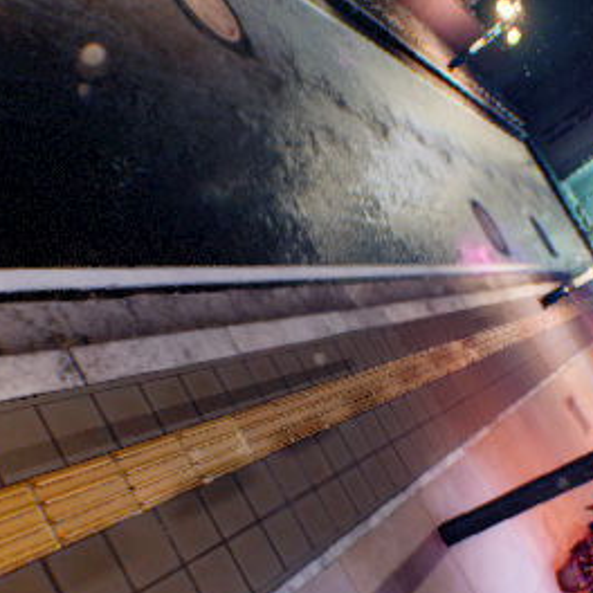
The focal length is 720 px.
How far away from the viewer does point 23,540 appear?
9.97 feet

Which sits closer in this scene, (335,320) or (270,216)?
(335,320)

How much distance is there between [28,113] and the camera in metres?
5.18

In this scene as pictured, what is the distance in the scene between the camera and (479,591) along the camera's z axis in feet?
18.6

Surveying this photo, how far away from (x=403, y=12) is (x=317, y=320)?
600 inches

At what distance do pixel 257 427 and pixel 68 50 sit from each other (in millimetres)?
3352

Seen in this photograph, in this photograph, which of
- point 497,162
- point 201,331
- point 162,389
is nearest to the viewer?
point 162,389

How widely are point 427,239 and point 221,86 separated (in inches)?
167

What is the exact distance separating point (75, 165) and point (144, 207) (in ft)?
1.86

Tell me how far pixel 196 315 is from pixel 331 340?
138 centimetres

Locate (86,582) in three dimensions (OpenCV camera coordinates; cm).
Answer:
(-91, 127, 312)

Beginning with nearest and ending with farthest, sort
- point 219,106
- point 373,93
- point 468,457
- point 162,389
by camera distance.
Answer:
point 162,389
point 468,457
point 219,106
point 373,93

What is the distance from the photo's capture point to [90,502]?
3396mm

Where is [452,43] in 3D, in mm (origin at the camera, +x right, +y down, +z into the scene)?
(4873, -7506, 22700)

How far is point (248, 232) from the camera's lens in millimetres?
6605

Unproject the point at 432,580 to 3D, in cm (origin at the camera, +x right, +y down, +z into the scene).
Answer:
(105, 220, 522)

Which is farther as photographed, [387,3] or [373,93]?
[387,3]

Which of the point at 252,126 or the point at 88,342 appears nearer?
the point at 88,342

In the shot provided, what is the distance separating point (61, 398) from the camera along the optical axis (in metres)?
3.65

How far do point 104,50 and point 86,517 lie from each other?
14.4ft

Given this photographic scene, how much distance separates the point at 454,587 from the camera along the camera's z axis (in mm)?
5408

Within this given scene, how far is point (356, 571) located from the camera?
4.58 metres

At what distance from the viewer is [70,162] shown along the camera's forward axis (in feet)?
17.1
